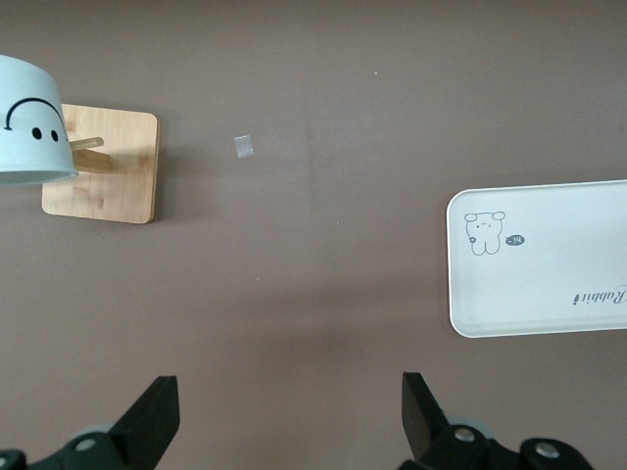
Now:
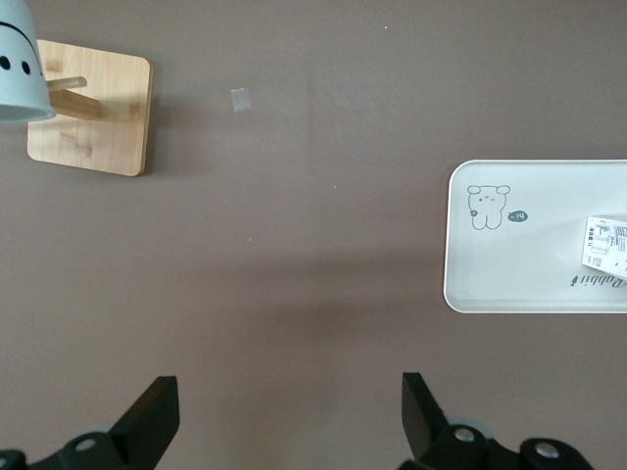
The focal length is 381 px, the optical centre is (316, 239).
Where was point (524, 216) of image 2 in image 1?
[521, 240]
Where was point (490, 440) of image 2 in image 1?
on the gripper
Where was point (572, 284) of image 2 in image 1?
[574, 302]
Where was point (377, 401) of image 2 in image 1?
[393, 434]
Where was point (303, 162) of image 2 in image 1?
[305, 201]
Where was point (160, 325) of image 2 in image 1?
[172, 369]
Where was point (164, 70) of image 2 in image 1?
[170, 124]
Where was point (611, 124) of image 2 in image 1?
[594, 149]
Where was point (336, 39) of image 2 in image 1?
[330, 86]
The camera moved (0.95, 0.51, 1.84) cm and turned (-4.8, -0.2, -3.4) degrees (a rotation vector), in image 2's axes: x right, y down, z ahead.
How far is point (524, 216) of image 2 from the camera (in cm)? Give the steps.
Same point in image 1: (521, 240)
Lens distortion: small
Corrected for the turn = (521, 240) rotated by (4.8, 0.2, 3.4) degrees = (524, 220)
Shift in y = 220 - 216 = 4 px, too small to triangulate
Depth ≈ 53.3 cm
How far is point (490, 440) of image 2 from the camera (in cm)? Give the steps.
Same point in image 1: it moves with the camera, so can't triangulate
Depth ≈ 10.4 cm
